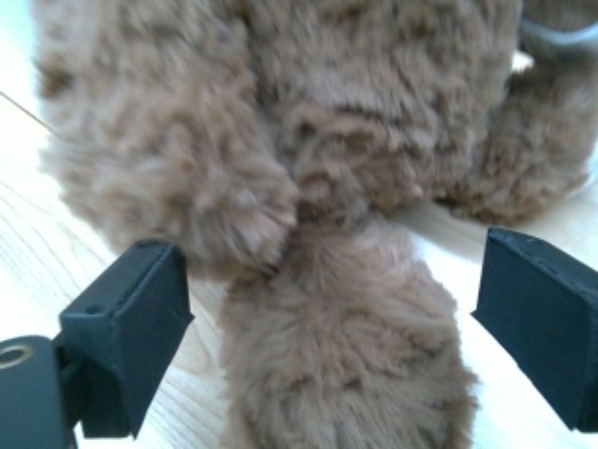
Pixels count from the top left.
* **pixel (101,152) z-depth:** 0.084 meters
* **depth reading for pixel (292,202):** 0.089 meters
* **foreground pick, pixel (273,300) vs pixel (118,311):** pixel (118,311)
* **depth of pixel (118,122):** 0.081 meters
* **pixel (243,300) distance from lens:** 0.105 meters
